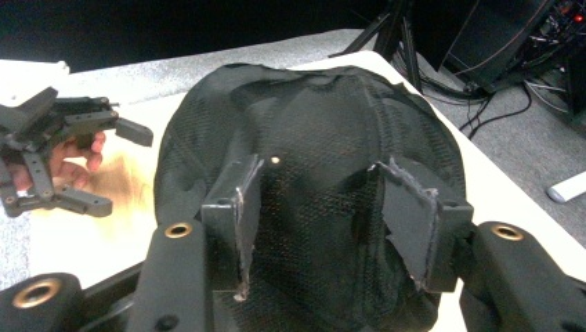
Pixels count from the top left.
- how far away is the spot at pixel [557, 126] from the camera in this shot
(in cm) Digits only.
= 151.6
- Tell me whether the spot at pixel [311, 130] is closer to the camera than the spot at pixel [550, 285].
= No
- Where along the depth axis is the spot at pixel [254, 281], counting from the camera? (in cm) Digits only.
= 11.7
- In this picture, how far from the camera is the spot at pixel [303, 148]? (in cm) Digits only.
= 10.8
- Work out how far the spot at pixel [39, 195] is from the camera's viewpoint. (in cm) Digits only.
= 24.2
- Any idea how far the spot at pixel [254, 281] is from the spot at pixel [550, 285]? (in cm) Digits only.
= 9.2
- Quick check: how far is the spot at pixel [39, 195] from the spot at pixel [577, 144]? (in cm) Digits only.
= 200.1
